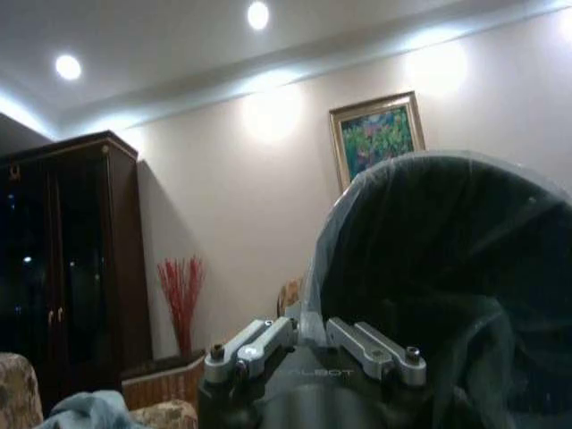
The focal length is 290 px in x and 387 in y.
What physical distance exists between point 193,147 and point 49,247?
4.128ft

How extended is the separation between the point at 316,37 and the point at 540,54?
80.84 inches

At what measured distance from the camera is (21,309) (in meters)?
2.18

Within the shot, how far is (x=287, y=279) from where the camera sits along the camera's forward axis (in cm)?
252.7

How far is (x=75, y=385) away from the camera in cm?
206.7

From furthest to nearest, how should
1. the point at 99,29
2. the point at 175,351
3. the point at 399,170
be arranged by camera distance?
the point at 175,351 → the point at 99,29 → the point at 399,170

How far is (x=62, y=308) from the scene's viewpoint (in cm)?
215.5

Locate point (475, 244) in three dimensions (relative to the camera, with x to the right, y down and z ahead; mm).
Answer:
(167, 18, 260)

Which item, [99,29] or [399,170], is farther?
[99,29]

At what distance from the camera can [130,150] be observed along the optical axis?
2.59 m

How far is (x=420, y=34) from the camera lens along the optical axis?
2.73 meters

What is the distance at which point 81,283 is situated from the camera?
2186mm

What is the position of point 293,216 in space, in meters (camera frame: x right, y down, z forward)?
(0.035, -0.003, 2.594)

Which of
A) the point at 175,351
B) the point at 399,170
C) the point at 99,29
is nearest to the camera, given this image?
the point at 399,170

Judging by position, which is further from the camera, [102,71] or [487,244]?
[102,71]

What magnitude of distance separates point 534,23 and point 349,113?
6.043 feet

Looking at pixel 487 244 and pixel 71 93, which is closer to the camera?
pixel 487 244

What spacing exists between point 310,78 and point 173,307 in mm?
1945

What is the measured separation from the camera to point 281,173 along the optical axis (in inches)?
104.26

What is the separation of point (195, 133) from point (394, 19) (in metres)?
2.02

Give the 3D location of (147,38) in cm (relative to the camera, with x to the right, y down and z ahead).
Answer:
(-112.6, -105.5, 228.4)

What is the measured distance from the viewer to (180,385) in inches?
65.72

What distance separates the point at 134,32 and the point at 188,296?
1600 millimetres
